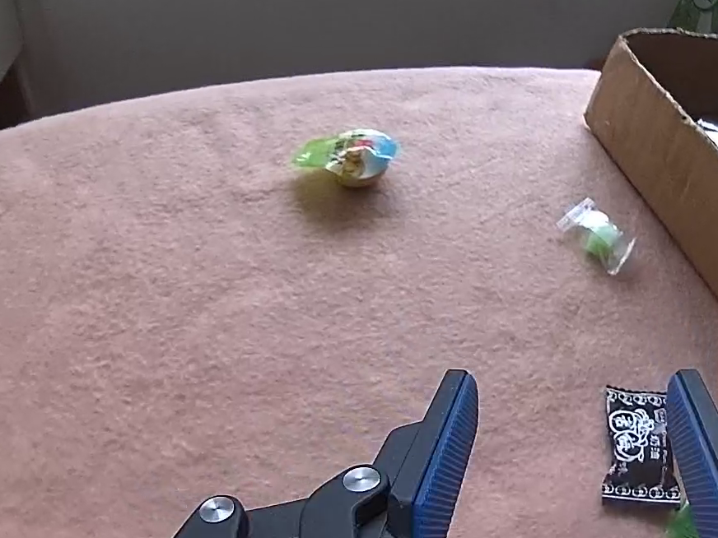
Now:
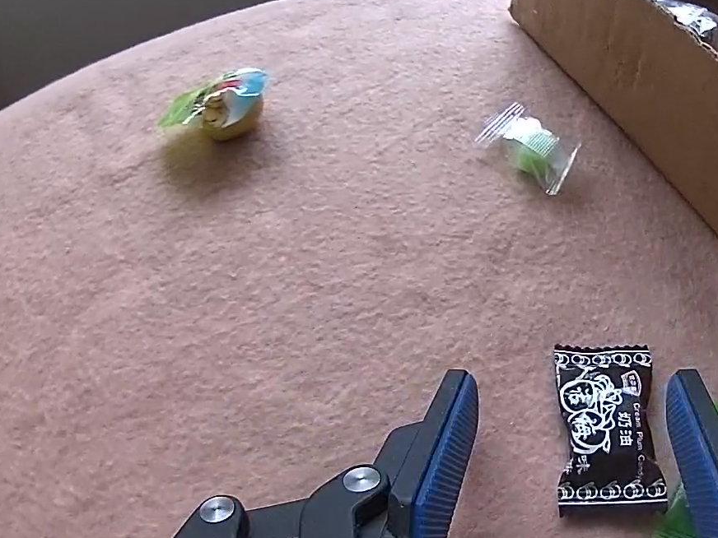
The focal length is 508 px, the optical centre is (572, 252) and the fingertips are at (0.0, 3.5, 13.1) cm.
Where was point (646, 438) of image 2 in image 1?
[669, 455]
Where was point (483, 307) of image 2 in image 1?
[556, 351]
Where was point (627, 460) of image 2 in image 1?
[654, 469]
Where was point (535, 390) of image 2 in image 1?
[589, 415]
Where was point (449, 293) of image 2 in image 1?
[532, 337]
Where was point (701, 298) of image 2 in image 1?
[715, 364]
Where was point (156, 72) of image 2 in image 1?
[281, 112]
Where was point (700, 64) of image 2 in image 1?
out of view
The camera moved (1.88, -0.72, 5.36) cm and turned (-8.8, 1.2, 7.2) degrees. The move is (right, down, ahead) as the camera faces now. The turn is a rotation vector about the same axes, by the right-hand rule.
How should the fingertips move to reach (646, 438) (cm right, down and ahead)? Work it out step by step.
In image 1: (669, 455)
Lens distortion: too large to triangulate
Depth ≈ 12.7 cm
Right of the camera ≈ 2.0 cm
Down from the camera ≈ 4.9 cm
Offset = (right, down, depth) - fingertips = (2.0, 4.9, 12.7) - (0.0, 3.5, 13.1) = (2.0, 1.4, -0.4) cm
Between the fingers? maybe
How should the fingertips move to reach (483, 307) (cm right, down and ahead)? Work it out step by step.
In image 1: (556, 351)
Lens distortion: small
With the camera's turn undone = (556, 351) rotated by (8.8, -1.2, -7.2) degrees = (553, 274)
Parallax in x = 553 - 483 = 70 px
Pixels from centre = 553 - 572 = -19 px
Depth = (focal length * move right - pixels from centre * move ahead) / parallax = (508 * 1.88 - (-19) * 5.36) / 70 = (955.04 - (-101.84)) / 70 = 1056.88 / 70 = 15.1 cm
Right of the camera = (x - centre x) * depth / focal length = (483 - 572) * 15.1 / 508 = -2.6 cm
Down from the camera = (y - centre y) * depth / focal length = (307 - 252) * 15.1 / 508 = 1.6 cm
Offset = (right, down, depth) - fingertips = (-2.6, 1.6, 15.1) - (0.0, 3.5, 13.1) = (-2.6, -1.9, 2.0) cm
Between the fingers? no
